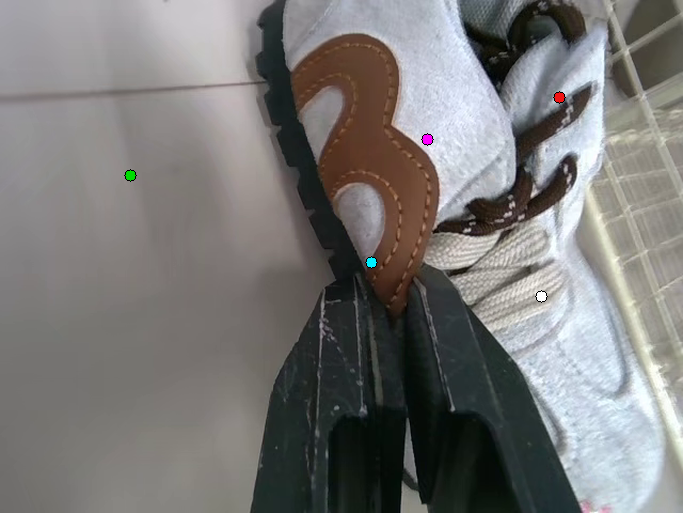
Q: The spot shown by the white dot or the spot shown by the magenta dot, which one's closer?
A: the spot shown by the magenta dot
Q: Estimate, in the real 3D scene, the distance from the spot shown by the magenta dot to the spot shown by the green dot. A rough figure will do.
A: about 7 cm
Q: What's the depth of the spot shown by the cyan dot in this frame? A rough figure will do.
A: about 8 cm
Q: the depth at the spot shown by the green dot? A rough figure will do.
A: about 10 cm
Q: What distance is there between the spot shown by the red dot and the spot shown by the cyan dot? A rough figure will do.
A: about 6 cm
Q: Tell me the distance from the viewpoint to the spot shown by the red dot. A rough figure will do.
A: about 10 cm
